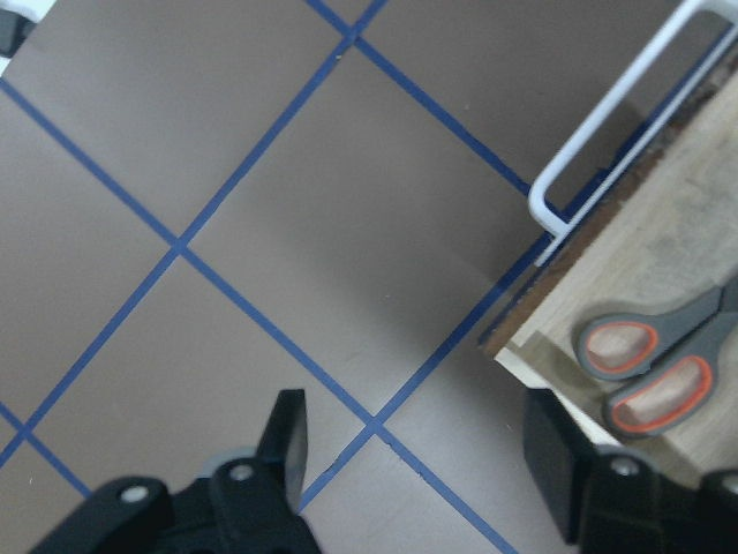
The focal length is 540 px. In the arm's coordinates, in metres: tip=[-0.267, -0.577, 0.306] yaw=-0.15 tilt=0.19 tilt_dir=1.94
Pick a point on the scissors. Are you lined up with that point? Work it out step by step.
Scissors: at (670, 351)
Spot straight below the gripper: (434, 306)
Error right in the image ~ 0.148 m
Error up in the image ~ -0.019 m
Image right, in the arm's axes = (cos(yaw), sin(yaw)) = (cos(-0.15), sin(-0.15)) = (0.989, -0.149)
Image up, in the arm's axes = (-sin(yaw), cos(yaw)) = (0.149, 0.989)
Move = error right * image right + error up * image up = 0.148 * (0.989, -0.149) + (-0.019) * (0.149, 0.989) = (0.144, -0.041) m
Target = tip + move = (-0.267, -0.577) + (0.144, -0.041) = (-0.123, -0.618) m
Length of the move = sqrt(0.144**2 + (-0.041)**2) = 0.150 m
Lined up (within 0.02 m)? 0.150 >= 0.02, so no
